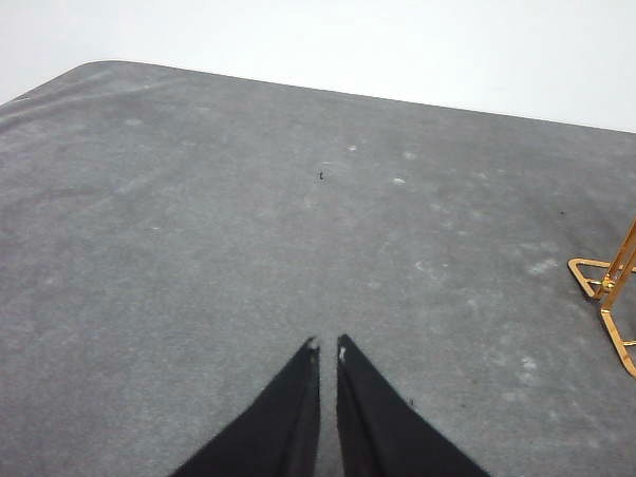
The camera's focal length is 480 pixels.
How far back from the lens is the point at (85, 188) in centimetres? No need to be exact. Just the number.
40
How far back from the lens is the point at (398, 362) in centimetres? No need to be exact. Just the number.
28
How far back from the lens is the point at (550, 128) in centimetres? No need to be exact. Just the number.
67
